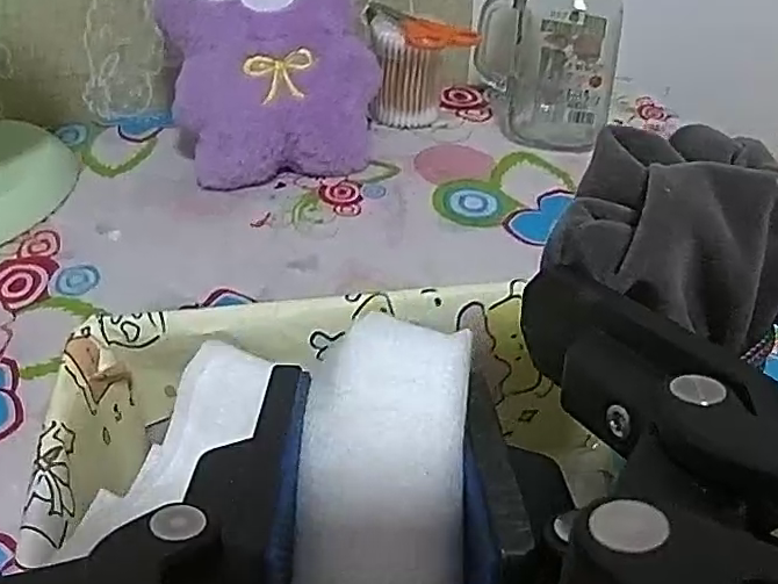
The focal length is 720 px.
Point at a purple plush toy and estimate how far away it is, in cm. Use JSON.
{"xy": [267, 42], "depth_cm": 43.4}
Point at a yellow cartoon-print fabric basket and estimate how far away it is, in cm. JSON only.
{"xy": [87, 380], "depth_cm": 18.2}
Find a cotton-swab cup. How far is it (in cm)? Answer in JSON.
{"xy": [402, 77], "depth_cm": 51.4}
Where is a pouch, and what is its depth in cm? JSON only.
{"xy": [692, 229], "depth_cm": 11.1}
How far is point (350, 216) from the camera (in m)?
0.43
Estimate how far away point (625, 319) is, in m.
0.10
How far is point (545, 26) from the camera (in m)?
0.47
